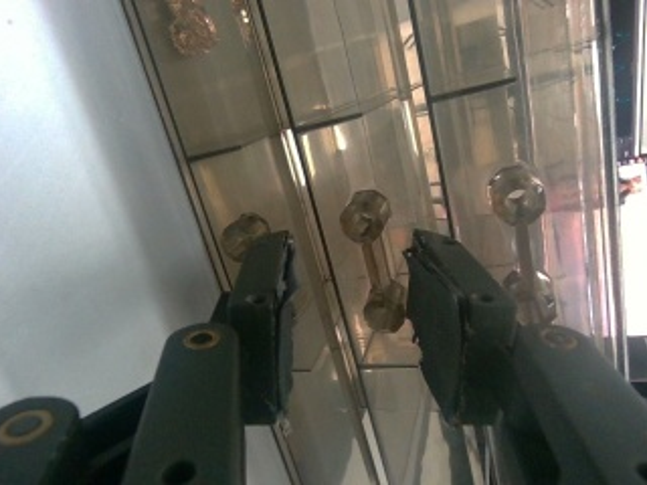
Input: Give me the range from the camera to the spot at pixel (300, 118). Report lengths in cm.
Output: About 10.8 centimetres
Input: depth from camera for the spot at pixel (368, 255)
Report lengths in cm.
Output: About 9.9 centimetres
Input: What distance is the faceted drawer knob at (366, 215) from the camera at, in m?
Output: About 0.105 metres
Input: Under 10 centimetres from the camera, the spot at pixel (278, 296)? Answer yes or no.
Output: Yes
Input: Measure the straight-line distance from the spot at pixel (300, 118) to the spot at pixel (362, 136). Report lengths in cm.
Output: About 1.6 centimetres
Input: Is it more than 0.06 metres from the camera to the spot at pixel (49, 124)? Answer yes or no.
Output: Yes
